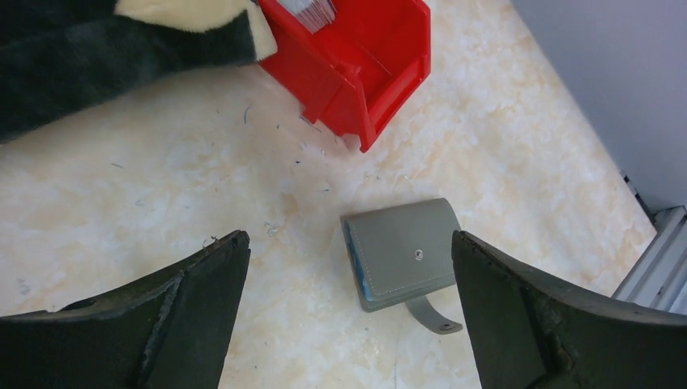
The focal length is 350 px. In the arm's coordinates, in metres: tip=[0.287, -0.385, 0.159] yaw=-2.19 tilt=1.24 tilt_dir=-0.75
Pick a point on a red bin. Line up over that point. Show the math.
Red bin: at (375, 62)
Where the gripper would land: (285, 276)
Error right in the image ≈ 0.075 m
Error up in the image ≈ 0.217 m
Image right, in the arm's axes = (cos(yaw), sin(yaw)) = (cos(-2.19), sin(-2.19)) = (-0.580, -0.814)
Image up, in the arm's axes = (-sin(yaw), cos(yaw)) = (0.814, -0.580)
Move = error right × image right + error up × image up = 0.075 × (-0.580, -0.814) + 0.217 × (0.814, -0.580) = (0.133, -0.187) m
Target = tip + move = (0.287, -0.385) + (0.133, -0.187) = (0.420, -0.572) m
Distance to move = √(0.133² + (-0.187)²) = 0.229 m
Lined up before moving (within 0.02 m)? 0.229 ≥ 0.02, so no
